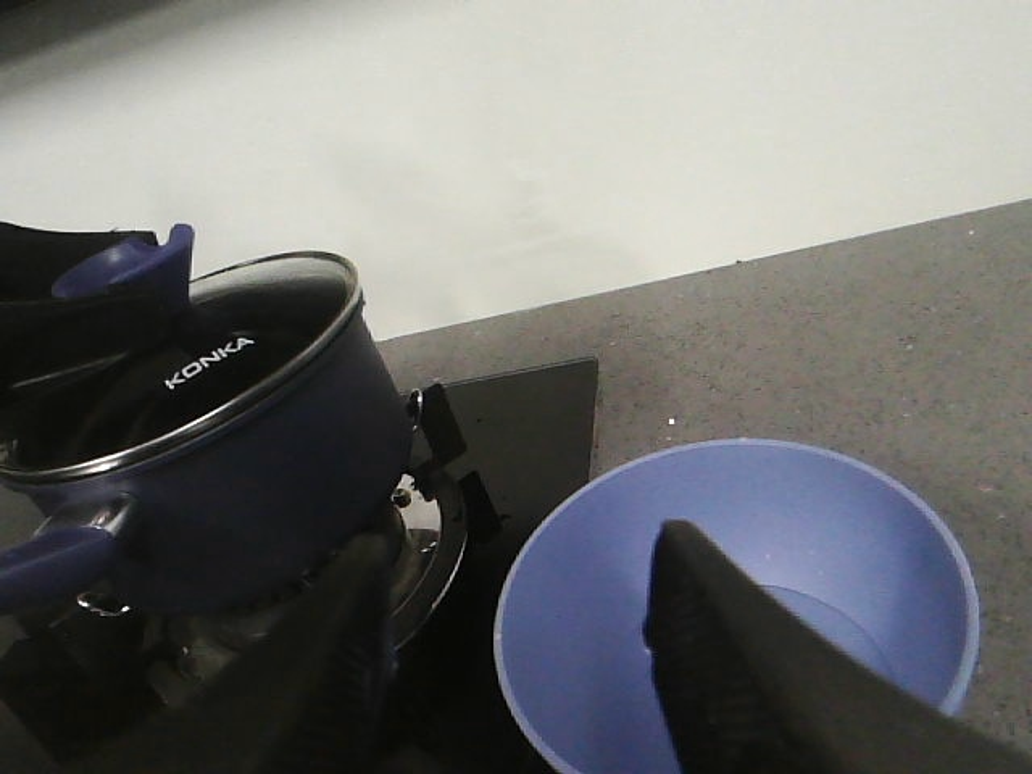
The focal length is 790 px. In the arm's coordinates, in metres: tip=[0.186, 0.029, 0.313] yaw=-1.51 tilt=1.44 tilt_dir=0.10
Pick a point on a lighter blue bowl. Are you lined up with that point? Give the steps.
Lighter blue bowl: pixel (832, 536)
Going straight down, the gripper lands: below the image
Error right in the image: about 0.078 m
Error up in the image: about 0.144 m
Image right, in the arm's axes = (cos(yaw), sin(yaw)) = (cos(-1.51), sin(-1.51)) = (0.061, -0.998)
Image up, in the arm's axes = (-sin(yaw), cos(yaw)) = (0.998, 0.061)
Move = error right * image right + error up * image up = 0.078 * (0.061, -0.998) + 0.144 * (0.998, 0.061) = (0.148, -0.069) m
Target = tip + move = (0.186, 0.029) + (0.148, -0.069) = (0.334, -0.040) m
Distance to move = sqrt(0.148^2 + (-0.069)^2) = 0.163 m
Lined up (within 0.02 m)? 0.163 >= 0.02, so no
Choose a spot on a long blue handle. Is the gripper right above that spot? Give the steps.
Long blue handle: pixel (66, 560)
Going straight down, the gripper lands: below the image
Error right in the image: about -0.182 m
Error up in the image: about 0.127 m
Image right, in the arm's axes = (cos(yaw), sin(yaw)) = (cos(-1.51), sin(-1.51)) = (0.061, -0.998)
Image up, in the arm's axes = (-sin(yaw), cos(yaw)) = (0.998, 0.061)
Move = error right * image right + error up * image up = -0.182 * (0.061, -0.998) + 0.127 * (0.998, 0.061) = (0.116, 0.189) m
Target = tip + move = (0.186, 0.029) + (0.116, 0.189) = (0.302, 0.218) m
Distance to move = sqrt(0.116^2 + 0.189^2) = 0.222 m
Lined up (within 0.02 m)? 0.222 >= 0.02, so no
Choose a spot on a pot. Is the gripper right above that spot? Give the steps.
Pot: pixel (199, 463)
Going straight down, the gripper lands: below the image
Error right in the image: about -0.140 m
Error up in the image: about 0.159 m
Image right, in the arm's axes = (cos(yaw), sin(yaw)) = (cos(-1.51), sin(-1.51)) = (0.061, -0.998)
Image up, in the arm's axes = (-sin(yaw), cos(yaw)) = (0.998, 0.061)
Move = error right * image right + error up * image up = -0.140 * (0.061, -0.998) + 0.159 * (0.998, 0.061) = (0.150, 0.149) m
Target = tip + move = (0.186, 0.029) + (0.150, 0.149) = (0.336, 0.178) m
Distance to move = sqrt(0.150^2 + 0.149^2) = 0.211 m
Lined up (within 0.02 m)? 0.211 >= 0.02, so no
